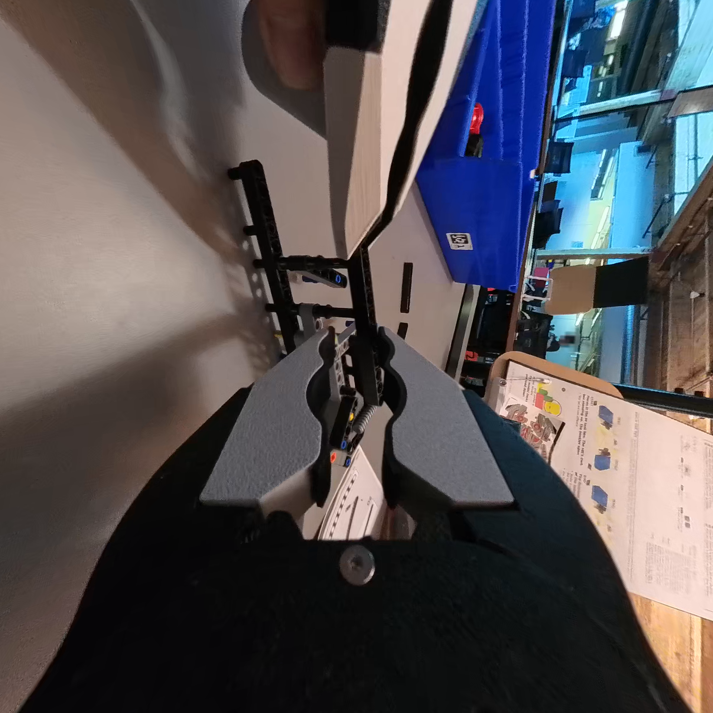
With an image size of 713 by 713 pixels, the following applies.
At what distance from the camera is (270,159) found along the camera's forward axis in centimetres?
15.5

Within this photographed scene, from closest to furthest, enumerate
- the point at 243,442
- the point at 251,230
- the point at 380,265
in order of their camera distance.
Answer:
the point at 243,442 < the point at 251,230 < the point at 380,265

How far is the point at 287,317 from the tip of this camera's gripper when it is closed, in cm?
3.7

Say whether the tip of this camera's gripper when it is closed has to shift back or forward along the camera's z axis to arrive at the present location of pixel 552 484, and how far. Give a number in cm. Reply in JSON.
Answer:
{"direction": "back", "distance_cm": 8.6}

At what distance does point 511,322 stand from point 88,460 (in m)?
2.00

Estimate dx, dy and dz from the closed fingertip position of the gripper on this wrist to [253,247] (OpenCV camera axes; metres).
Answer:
(-0.053, -0.041, 0.001)

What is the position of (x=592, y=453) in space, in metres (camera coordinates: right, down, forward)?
(0.382, 0.158, 0.484)

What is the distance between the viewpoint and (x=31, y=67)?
82 millimetres

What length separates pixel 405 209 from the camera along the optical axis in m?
0.31

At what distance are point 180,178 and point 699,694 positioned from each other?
21.461ft

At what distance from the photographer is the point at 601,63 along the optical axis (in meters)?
4.51

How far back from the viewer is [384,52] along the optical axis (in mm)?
72

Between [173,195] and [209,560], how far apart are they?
127mm

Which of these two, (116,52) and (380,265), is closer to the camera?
(116,52)

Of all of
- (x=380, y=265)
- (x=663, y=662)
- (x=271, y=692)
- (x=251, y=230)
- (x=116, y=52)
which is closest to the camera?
(x=271, y=692)

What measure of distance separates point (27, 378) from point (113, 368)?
2.1 cm

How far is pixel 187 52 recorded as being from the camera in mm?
115

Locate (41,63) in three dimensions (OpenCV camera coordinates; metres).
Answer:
(-0.088, -0.082, 0.083)

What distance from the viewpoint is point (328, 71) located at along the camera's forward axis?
0.08 metres

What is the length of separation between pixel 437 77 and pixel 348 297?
15.1cm

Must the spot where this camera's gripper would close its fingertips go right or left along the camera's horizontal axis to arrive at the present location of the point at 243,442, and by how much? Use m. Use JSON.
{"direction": "left", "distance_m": 0.029}

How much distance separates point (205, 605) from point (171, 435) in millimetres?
103

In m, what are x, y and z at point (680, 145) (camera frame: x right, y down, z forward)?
(5.185, -3.379, 4.787)

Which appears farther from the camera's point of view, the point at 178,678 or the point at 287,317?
the point at 287,317

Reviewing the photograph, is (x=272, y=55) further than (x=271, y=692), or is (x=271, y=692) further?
(x=272, y=55)

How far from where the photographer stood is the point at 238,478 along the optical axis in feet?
0.22

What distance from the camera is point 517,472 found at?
2.72 inches
